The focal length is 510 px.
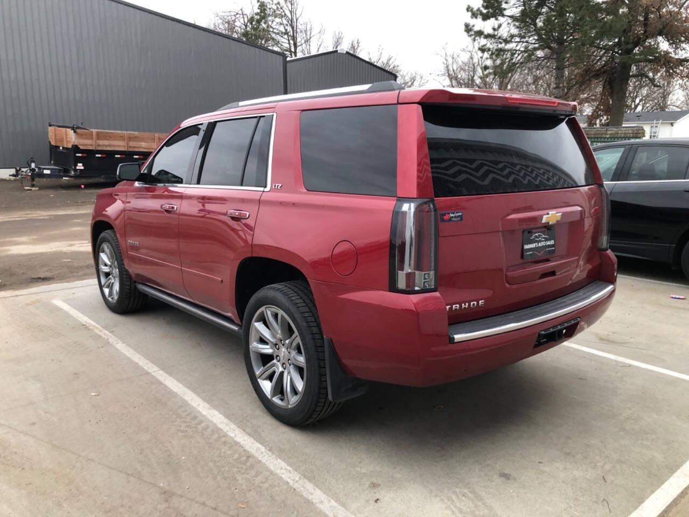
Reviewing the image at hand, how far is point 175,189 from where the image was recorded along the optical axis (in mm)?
4148

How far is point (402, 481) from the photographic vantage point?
2629mm

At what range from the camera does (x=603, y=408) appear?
339cm

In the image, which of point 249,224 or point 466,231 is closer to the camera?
point 466,231

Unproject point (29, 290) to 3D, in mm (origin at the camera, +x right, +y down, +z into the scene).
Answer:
(-3804, 387, 6168)

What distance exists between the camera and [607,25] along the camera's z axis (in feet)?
66.8

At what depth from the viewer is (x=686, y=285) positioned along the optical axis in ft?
21.2

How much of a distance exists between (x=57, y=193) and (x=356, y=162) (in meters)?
18.4

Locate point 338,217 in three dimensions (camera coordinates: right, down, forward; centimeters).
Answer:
(-3, -22, 267)

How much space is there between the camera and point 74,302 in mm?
5746

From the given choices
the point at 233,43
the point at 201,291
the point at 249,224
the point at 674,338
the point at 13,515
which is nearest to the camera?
the point at 13,515

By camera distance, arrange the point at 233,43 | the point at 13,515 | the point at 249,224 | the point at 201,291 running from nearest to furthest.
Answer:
the point at 13,515 < the point at 249,224 < the point at 201,291 < the point at 233,43

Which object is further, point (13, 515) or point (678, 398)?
point (678, 398)

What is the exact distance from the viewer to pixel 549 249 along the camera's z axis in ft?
9.64

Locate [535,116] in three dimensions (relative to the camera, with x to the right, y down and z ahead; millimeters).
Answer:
(1149, -854, 3076)

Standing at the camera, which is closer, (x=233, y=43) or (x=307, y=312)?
(x=307, y=312)

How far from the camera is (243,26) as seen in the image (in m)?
44.7

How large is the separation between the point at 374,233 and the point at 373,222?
0.06 m

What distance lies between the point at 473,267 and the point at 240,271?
1610mm

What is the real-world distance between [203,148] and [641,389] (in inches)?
147

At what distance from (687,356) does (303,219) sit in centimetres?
354

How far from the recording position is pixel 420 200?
94.8 inches

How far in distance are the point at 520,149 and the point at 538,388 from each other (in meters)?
1.78
